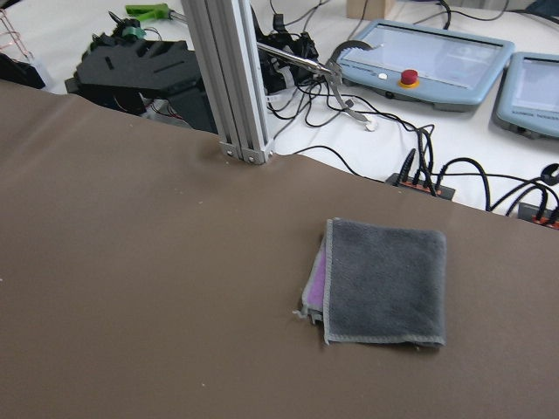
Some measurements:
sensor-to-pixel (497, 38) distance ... 77.3 centimeters
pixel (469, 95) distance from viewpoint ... 67.9 centimeters
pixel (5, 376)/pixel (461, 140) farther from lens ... Pixel (461, 140)
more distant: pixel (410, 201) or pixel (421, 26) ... Pixel (421, 26)
